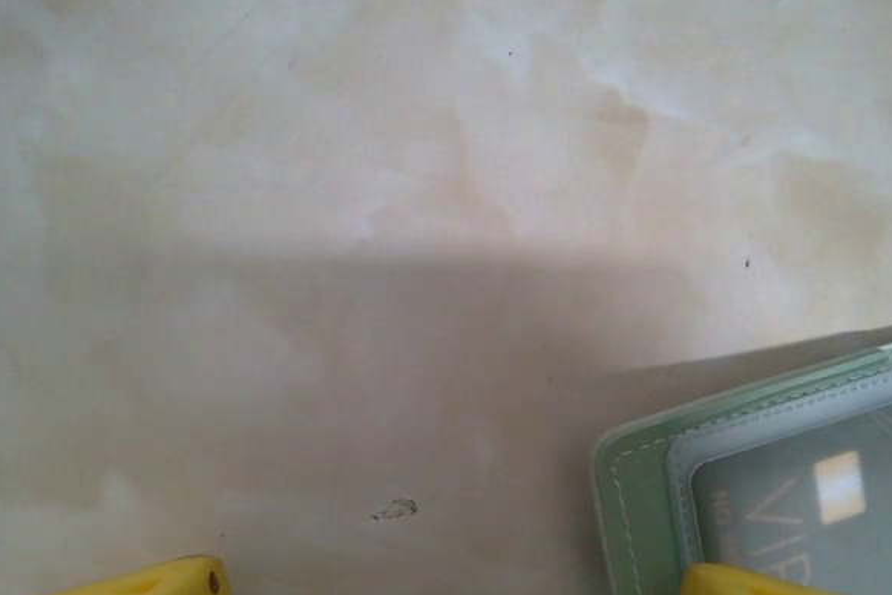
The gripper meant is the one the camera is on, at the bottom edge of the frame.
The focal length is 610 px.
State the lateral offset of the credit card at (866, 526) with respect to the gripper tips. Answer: right by 7.0 cm
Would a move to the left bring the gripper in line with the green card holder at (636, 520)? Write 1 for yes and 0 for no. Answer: 0
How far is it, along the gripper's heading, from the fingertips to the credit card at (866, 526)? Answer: 1.1 cm
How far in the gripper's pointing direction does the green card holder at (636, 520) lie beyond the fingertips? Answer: 0.7 cm
